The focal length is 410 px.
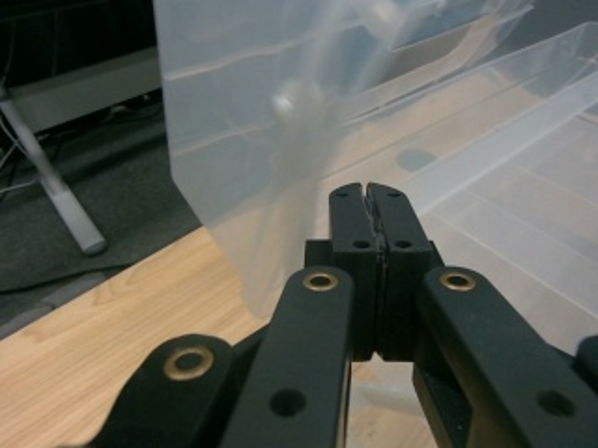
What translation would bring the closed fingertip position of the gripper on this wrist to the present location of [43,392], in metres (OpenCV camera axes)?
(-0.196, 0.111, 0.183)

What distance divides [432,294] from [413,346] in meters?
0.020

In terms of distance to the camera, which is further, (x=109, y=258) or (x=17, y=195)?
(x=17, y=195)

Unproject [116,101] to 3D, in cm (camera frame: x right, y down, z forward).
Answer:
(-65.3, -44.2, 151.2)

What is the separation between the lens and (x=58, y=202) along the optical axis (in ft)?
4.742

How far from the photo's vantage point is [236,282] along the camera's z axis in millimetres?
355

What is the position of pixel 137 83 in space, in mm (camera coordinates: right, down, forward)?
(-586, -516, 1526)

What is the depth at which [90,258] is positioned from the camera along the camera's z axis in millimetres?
1299

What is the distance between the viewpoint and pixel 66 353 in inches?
12.44

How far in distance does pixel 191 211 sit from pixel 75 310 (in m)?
1.099

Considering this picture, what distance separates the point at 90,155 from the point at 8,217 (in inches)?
15.10

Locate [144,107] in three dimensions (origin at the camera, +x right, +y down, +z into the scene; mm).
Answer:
(-723, -553, 1975)

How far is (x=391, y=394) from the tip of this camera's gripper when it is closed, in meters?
0.199

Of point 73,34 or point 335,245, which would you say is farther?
point 73,34

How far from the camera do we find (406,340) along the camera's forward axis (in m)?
0.089

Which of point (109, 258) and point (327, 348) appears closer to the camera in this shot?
point (327, 348)

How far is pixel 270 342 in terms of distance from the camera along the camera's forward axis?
0.063 m

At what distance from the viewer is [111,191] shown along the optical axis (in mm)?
1530

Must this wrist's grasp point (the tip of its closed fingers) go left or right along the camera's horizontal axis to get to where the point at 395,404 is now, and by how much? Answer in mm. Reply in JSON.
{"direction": "right", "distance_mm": 45}

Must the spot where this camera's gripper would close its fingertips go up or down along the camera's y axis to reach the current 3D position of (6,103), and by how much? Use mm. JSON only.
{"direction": "up", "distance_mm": 360}

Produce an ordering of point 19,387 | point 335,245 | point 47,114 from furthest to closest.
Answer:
point 47,114, point 19,387, point 335,245

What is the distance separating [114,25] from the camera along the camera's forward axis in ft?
5.422

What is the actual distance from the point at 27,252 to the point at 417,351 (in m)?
1.517

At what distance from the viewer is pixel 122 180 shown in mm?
1576

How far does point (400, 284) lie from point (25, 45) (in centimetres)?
176.7

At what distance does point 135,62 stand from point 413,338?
5.354ft

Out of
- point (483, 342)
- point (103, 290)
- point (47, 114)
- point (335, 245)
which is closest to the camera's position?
point (483, 342)
